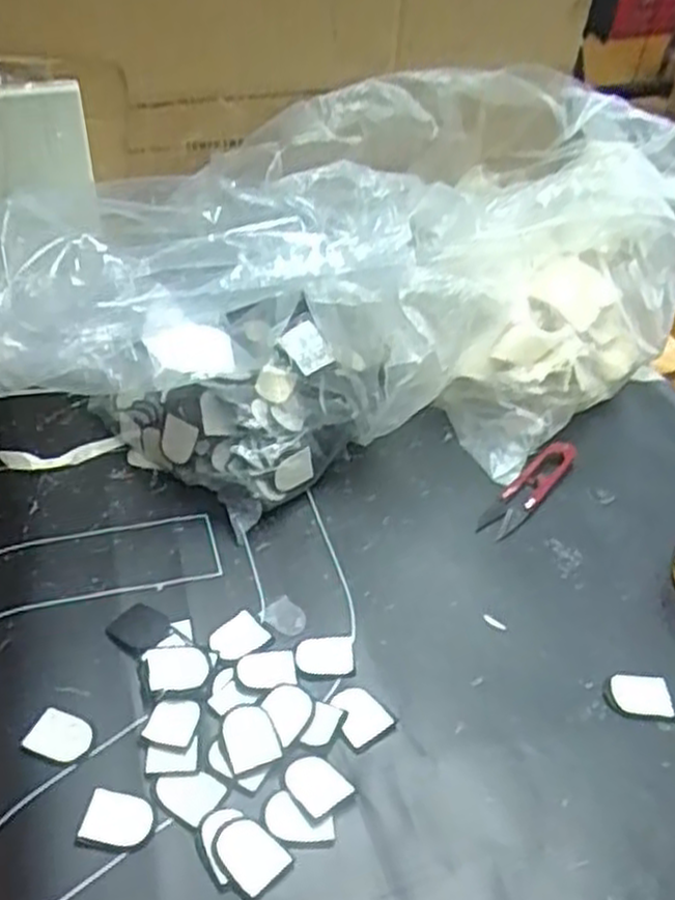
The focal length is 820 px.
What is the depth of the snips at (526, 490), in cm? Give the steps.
Edges: (575, 446), (495, 537)
Actual span ≈ 7.9 cm
Apparent span = sqrt((575 - 495)^2 + (537 - 446)^2) = 121 px
Distance = focal length * actual span / apparent span = 820 * 7.9 / 121 = 53.5 cm
